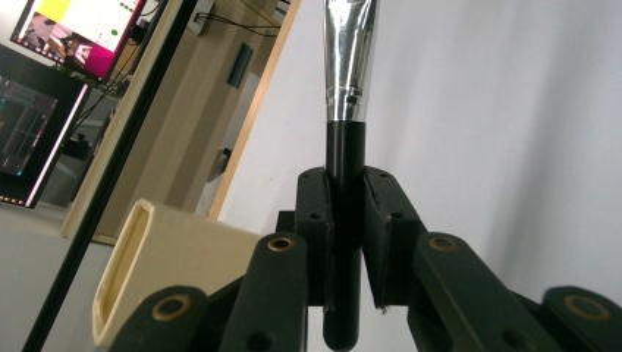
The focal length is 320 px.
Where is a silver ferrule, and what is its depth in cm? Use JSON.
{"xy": [357, 18], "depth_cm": 7.9}
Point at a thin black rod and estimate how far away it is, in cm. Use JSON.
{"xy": [49, 313], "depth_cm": 87.2}
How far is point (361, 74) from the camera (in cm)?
8.2
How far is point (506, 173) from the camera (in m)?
0.149
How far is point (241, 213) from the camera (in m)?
0.352
